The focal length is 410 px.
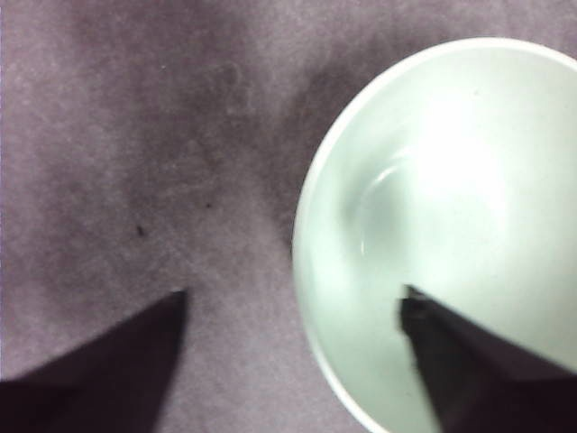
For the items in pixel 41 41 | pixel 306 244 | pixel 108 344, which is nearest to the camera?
pixel 108 344

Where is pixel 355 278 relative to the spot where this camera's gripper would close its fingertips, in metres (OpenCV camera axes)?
(0.026, -0.001, 0.041)

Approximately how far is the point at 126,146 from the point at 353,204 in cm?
9.6

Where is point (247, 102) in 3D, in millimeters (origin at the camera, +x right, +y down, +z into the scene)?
(-20, -49, 175)

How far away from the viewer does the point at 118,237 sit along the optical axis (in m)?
0.166

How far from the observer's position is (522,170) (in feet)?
0.571

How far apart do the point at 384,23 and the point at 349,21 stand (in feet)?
0.054

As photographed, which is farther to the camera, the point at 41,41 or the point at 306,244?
the point at 41,41

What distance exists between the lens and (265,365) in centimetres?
17.5

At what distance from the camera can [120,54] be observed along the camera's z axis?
0.167 m

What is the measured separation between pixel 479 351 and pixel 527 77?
0.105m

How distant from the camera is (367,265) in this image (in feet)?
0.578

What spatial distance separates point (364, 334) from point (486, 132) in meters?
0.097

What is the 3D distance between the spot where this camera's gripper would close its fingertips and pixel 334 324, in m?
0.023

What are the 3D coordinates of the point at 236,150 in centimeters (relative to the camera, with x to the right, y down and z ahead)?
(-2.5, -2.9, 17.4)

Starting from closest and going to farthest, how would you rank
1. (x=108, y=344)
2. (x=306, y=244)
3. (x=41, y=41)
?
(x=108, y=344), (x=306, y=244), (x=41, y=41)

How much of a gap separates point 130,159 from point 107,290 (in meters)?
0.053

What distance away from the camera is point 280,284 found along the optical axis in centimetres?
17.7

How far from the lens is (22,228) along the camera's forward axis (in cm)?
16.0

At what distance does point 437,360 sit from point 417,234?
0.082 meters

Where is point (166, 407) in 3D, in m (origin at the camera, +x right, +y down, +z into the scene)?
(-0.052, 0.077, 0.167)

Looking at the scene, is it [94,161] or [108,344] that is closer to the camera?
[108,344]

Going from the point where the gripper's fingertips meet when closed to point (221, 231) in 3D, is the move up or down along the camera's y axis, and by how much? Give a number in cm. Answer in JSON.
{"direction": "up", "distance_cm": 2.1}

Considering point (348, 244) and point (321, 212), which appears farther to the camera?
point (348, 244)

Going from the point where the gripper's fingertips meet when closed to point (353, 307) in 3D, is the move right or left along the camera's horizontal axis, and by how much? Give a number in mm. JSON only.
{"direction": "right", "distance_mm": 24}

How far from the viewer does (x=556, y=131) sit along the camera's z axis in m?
0.158

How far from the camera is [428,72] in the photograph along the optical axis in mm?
136
